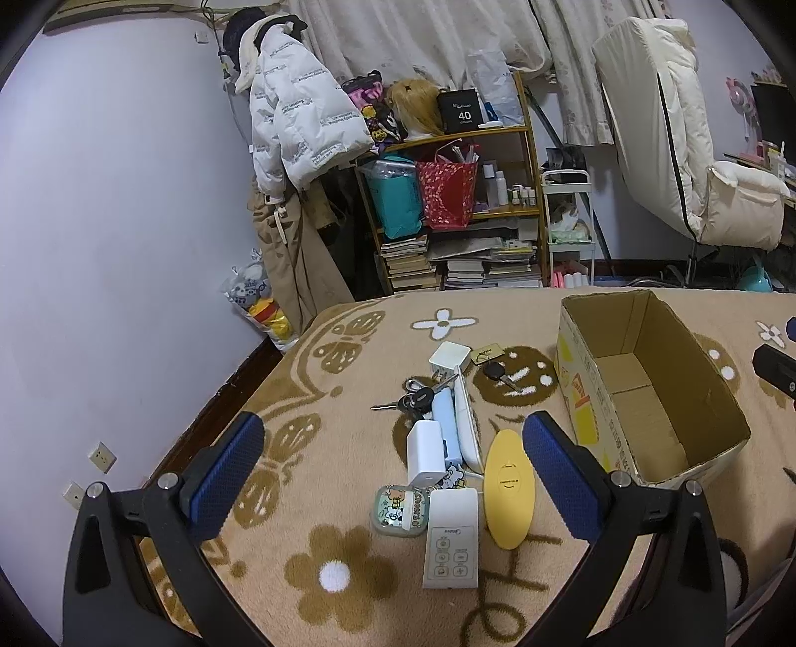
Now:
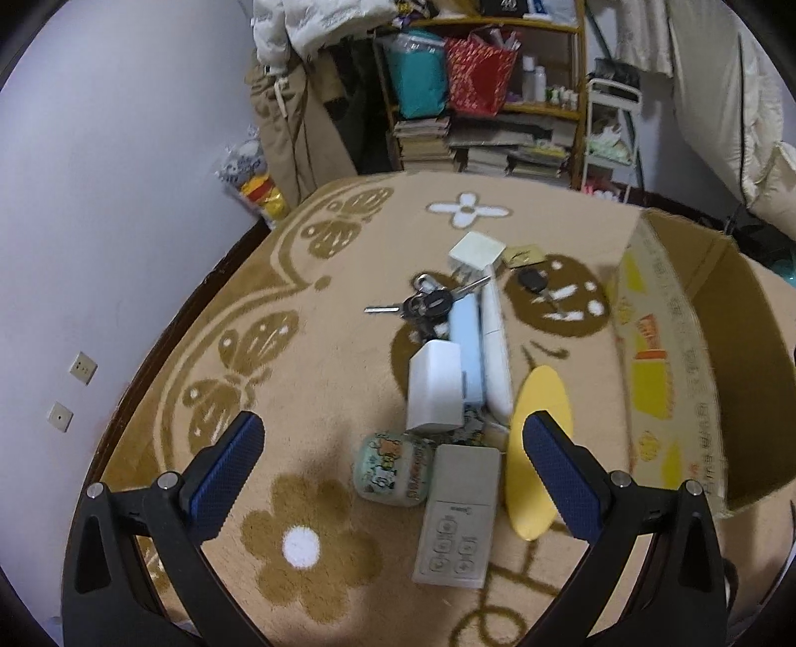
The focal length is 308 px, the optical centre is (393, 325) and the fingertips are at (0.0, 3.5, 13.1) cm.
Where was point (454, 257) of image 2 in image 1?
[433, 363]
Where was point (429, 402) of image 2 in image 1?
[420, 459]
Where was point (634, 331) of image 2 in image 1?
[571, 389]
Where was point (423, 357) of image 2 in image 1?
[413, 432]
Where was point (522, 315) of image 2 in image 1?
[487, 397]
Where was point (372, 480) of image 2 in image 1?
[386, 515]
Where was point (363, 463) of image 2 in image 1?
[378, 506]
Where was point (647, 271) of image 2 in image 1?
[571, 344]
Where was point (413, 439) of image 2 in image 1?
[413, 488]
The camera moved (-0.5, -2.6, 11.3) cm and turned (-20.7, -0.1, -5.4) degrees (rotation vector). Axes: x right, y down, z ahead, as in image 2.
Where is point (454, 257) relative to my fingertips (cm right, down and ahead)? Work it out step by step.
Match in image 1: (433, 363)
Lens distortion: too large to triangulate
Depth ~ 31.3 cm
Right of the camera ~ 6.4 cm
Down from the camera ~ -7.1 cm
From the fingertips = (right, down, depth) - fingertips = (6.4, -7.1, 31.3) - (0.0, 3.5, 13.1) = (6.4, -10.6, 18.2) cm
Would closing now pinch that exact spot? no
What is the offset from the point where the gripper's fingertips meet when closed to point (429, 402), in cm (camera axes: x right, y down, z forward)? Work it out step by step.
Match in image 1: (420, 459)
Lens distortion: too large to triangulate
Depth ~ 20.7 cm
Right of the camera = (x - centre x) * depth / focal length = (429 - 393) * 20.7 / 308 = 2.4 cm
Down from the camera = (y - centre y) * depth / focal length = (402 - 325) * 20.7 / 308 = 5.2 cm
From the fingertips = (right, down, depth) - fingertips = (2.4, 5.2, 20.7) - (0.0, 3.5, 13.1) = (2.4, 1.7, 7.6) cm
Would closing now pinch that exact spot? no
